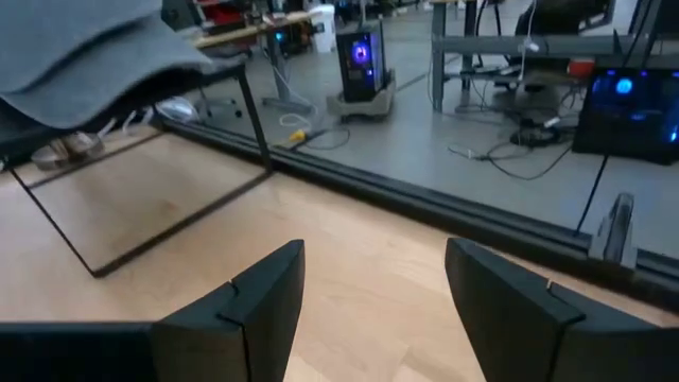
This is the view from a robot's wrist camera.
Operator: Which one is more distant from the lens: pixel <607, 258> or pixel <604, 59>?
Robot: pixel <604, 59>
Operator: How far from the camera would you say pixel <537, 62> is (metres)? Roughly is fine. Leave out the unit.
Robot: 2.2
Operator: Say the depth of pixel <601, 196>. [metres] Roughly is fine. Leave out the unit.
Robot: 1.6
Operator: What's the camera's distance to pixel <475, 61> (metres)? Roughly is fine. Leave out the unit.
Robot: 2.6
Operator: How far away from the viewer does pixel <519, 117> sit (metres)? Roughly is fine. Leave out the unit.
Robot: 2.3
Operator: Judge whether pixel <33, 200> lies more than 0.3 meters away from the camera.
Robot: Yep.
